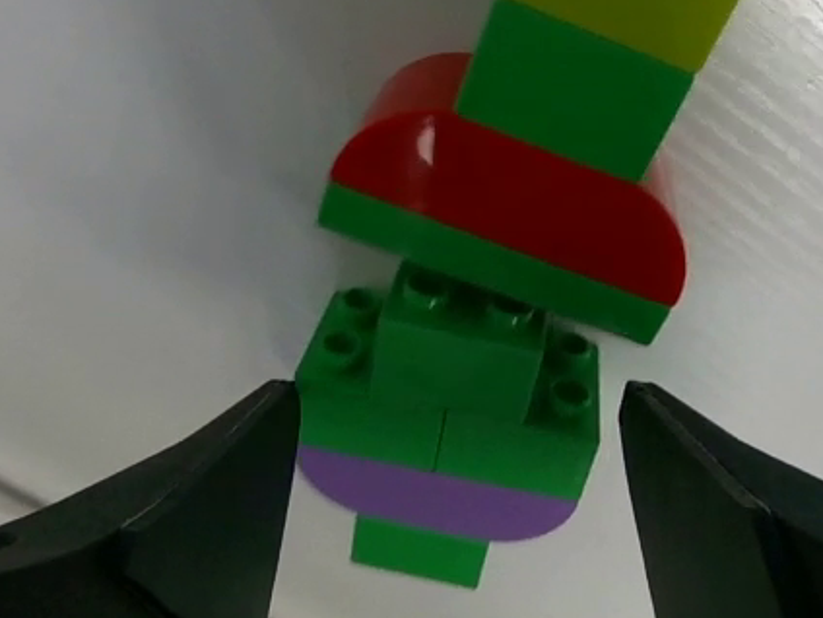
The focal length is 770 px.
Would the green brick at (550, 84) need to be nudged right or left to be horizontally centred in the image? Answer: left
Looking at the gripper camera image, is the green brick at (550, 84) wider than 1.8 in? Write 1 for yes and 0 for no. Answer: 0
